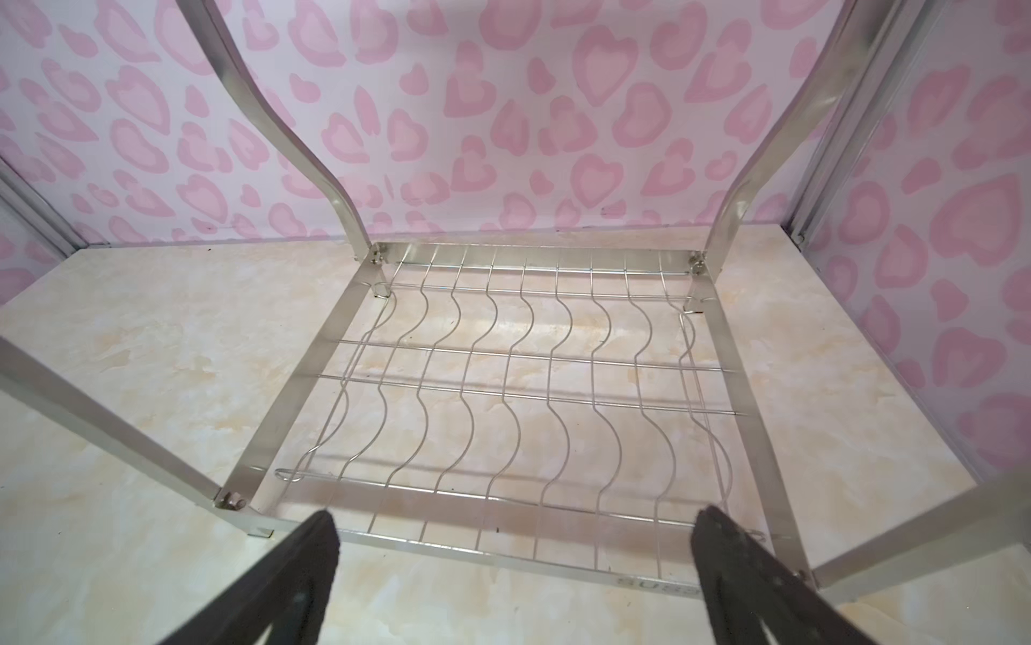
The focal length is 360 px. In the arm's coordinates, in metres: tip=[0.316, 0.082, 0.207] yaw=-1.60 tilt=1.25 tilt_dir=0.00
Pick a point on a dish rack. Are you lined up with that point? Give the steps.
Dish rack: at (513, 413)
Spot straight below the gripper: (541, 639)
Gap right in the picture ≈ -0.018 m
Gap up in the picture ≈ 0.156 m
Picture right, in the arm's axes = (cos(yaw), sin(yaw)) = (cos(-1.60), sin(-1.60)) = (-0.029, -1.000)
Picture up, in the arm's axes = (-sin(yaw), cos(yaw)) = (1.000, -0.029)
Move = gap right × picture right + gap up × picture up = -0.018 × (-0.029, -1.000) + 0.156 × (1.000, -0.029) = (0.157, 0.013) m
Target = tip + move = (0.316, 0.082) + (0.157, 0.013) = (0.473, 0.095) m
Distance to move = √(0.157² + 0.013²) = 0.158 m
Lined up (within 0.02 m)? 0.158 ≥ 0.02, so no
